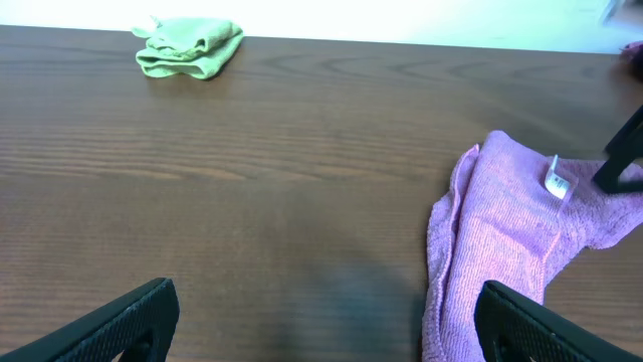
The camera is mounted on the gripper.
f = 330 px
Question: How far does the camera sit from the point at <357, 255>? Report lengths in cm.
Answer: 26.6 cm

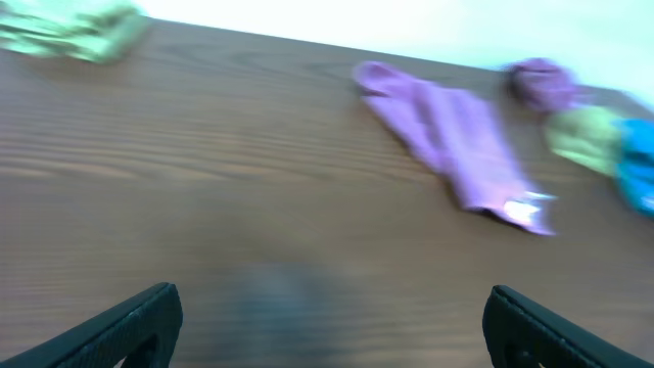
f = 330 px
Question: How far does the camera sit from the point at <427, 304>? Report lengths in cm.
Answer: 26.8 cm

